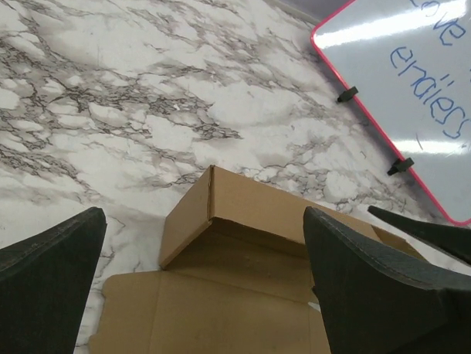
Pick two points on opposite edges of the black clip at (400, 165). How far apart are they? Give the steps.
Actual size ~ 4.1 cm
Opposite edges: (390, 175), (409, 158)
Apparent size = sqrt((409 - 390)**2 + (175 - 158)**2) = 25 px
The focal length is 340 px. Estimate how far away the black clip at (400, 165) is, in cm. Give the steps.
Depth = focal length * actual size / apparent size = 340 * 4.1 / 25 = 55.8 cm
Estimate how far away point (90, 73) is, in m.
0.352
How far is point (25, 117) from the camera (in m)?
0.297
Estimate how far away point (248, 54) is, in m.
0.515
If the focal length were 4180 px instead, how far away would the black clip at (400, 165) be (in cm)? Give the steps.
Depth = focal length * actual size / apparent size = 4180 * 4.1 / 25 = 685.5 cm
